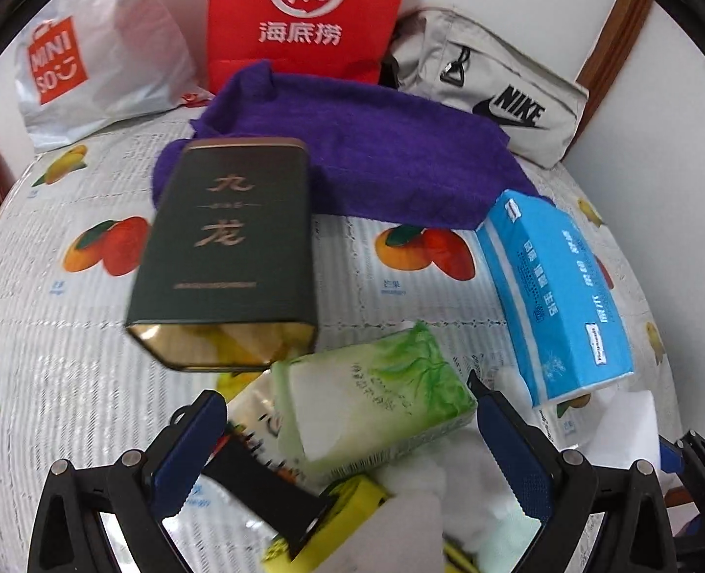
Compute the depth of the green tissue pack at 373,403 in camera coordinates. Roughly 10.6cm from the viewpoint.
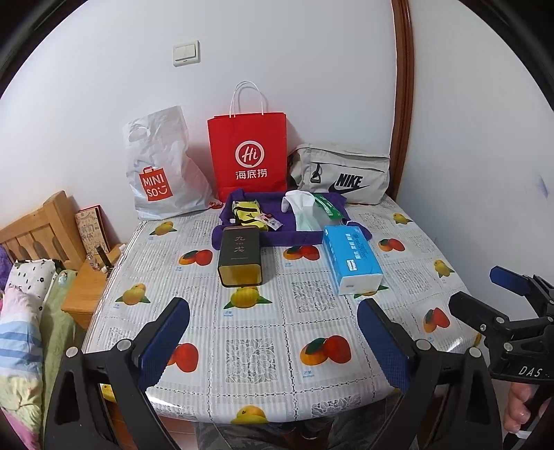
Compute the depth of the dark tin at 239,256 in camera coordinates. Roughly 39.0cm from the viewpoint.
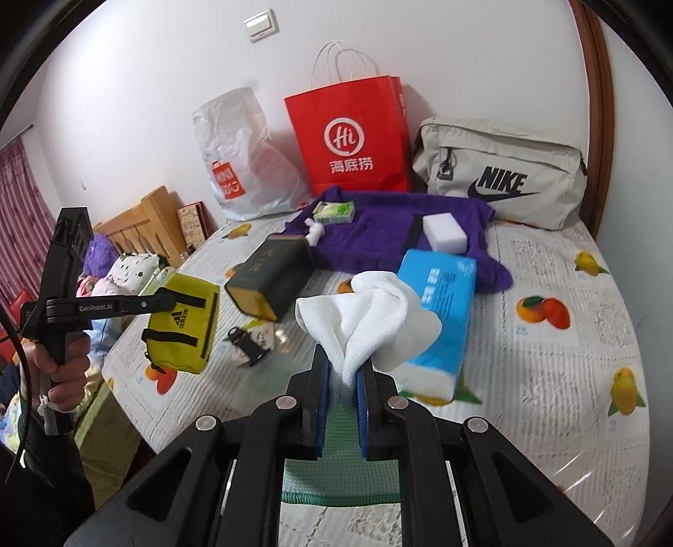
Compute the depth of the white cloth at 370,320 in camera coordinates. Roughly 11.6cm from the viewpoint.
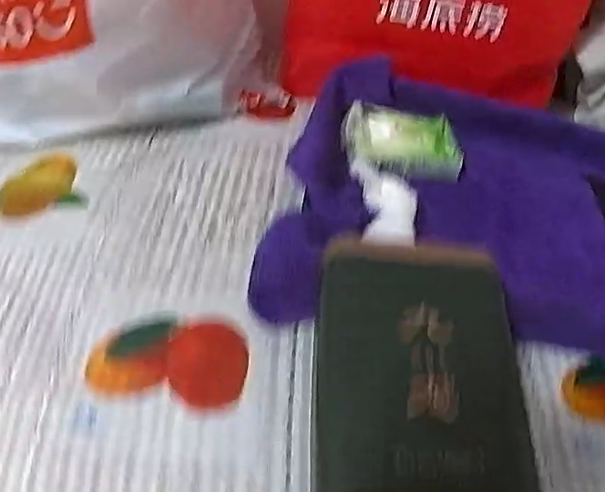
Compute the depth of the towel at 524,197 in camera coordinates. Roughly 37.9cm from the viewpoint.
